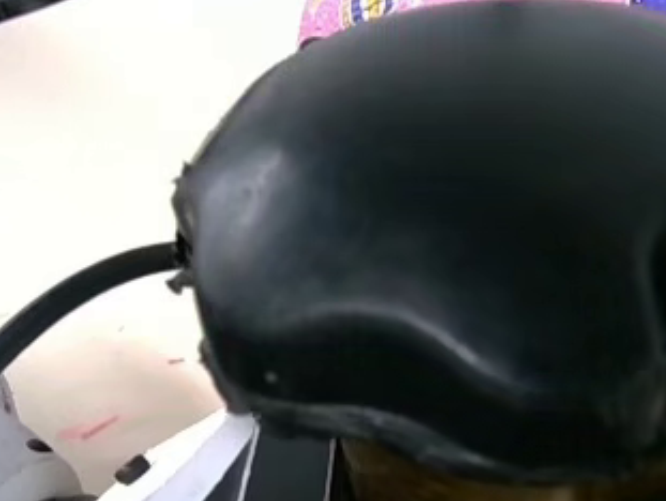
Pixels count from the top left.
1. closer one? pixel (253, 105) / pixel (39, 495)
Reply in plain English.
Pixel (253, 105), by the look of it.
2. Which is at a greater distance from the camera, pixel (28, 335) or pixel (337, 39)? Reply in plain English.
Pixel (28, 335) lies farther out.
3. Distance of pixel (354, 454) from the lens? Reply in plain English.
Maybe 6.4 cm.
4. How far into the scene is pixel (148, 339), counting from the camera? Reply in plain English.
It's 32.8 cm away.
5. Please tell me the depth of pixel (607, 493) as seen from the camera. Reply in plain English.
It's about 5.7 cm away.
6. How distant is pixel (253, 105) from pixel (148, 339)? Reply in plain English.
Around 27.8 cm, point to point.
